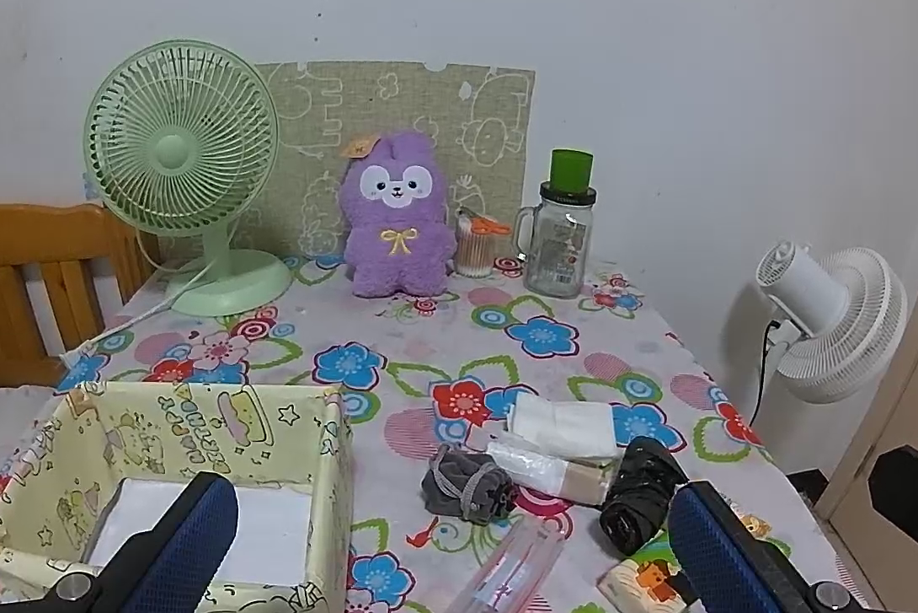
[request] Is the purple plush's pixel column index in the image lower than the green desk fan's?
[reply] no
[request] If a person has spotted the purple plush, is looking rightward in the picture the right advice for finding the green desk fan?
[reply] no
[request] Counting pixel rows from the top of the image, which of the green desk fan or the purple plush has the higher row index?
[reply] the purple plush
